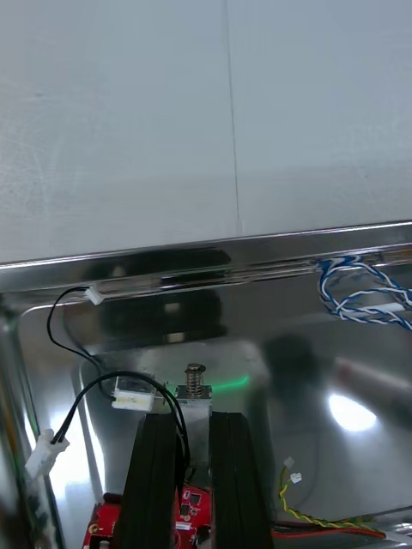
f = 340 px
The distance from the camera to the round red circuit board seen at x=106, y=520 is 7.6 inches.
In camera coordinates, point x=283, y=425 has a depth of 8.0 inches.
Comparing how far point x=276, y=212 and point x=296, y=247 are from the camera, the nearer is point x=296, y=247.
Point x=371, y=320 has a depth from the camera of 7.7 inches.
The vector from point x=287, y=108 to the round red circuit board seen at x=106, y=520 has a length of 9.8 inches.
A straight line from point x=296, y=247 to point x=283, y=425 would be 4.6 inches long.
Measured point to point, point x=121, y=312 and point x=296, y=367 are 4.1 inches apart.
